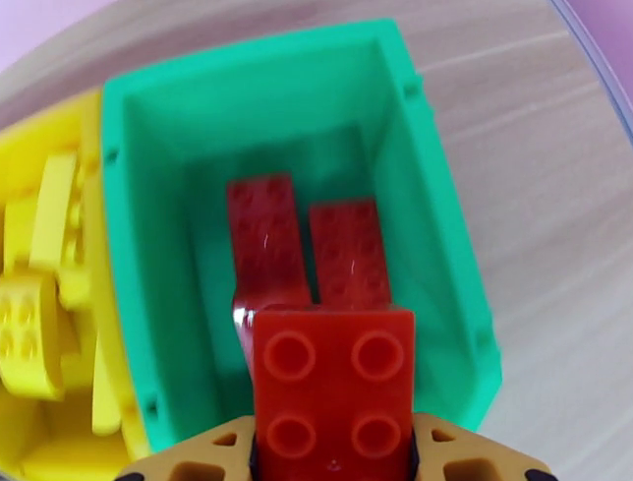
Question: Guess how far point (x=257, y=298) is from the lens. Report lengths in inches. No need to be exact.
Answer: about 7 inches

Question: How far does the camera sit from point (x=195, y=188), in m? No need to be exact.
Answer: about 0.21 meters

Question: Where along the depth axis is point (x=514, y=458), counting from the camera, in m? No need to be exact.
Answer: about 0.06 meters

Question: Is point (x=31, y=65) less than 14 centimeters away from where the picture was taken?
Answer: nope

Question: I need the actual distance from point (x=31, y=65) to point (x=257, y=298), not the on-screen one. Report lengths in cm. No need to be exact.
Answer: about 26 centimeters

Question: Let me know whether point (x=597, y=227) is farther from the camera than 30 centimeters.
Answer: nope

